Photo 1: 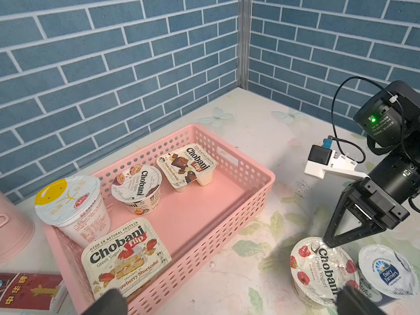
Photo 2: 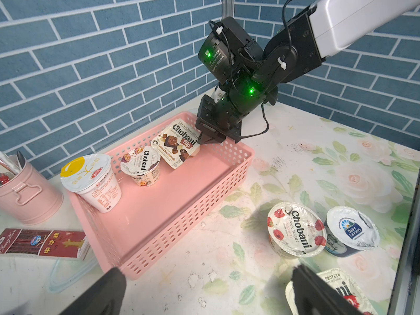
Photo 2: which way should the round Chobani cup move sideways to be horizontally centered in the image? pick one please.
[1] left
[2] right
[1] left
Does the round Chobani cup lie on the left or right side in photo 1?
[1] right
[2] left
[2] left
